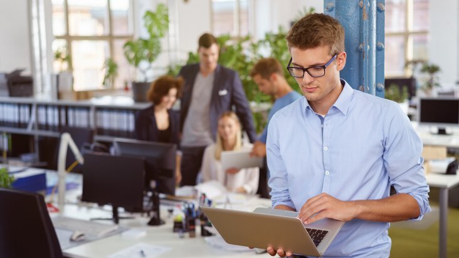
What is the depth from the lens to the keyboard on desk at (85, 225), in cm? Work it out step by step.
Edge pixels: (51, 219), (117, 229)
Physical span across the view ≈ 36.8 cm
Span in the image = √((117 − 51)² + (229 − 219)²) = 67 px
Focal length ≈ 570 px
Distance = focal length × physical span / span in the image = 570 × 36.8 / 67 = 313.1 cm
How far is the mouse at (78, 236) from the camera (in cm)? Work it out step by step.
Edge pixels: (70, 237), (85, 235)
Physical span across the view ≈ 7.9 cm
Span in the image = √((85 − 70)² + (237 − 235)²) = 15 px
Distance = focal length × physical span / span in the image = 570 × 7.9 / 15 = 300.2 cm
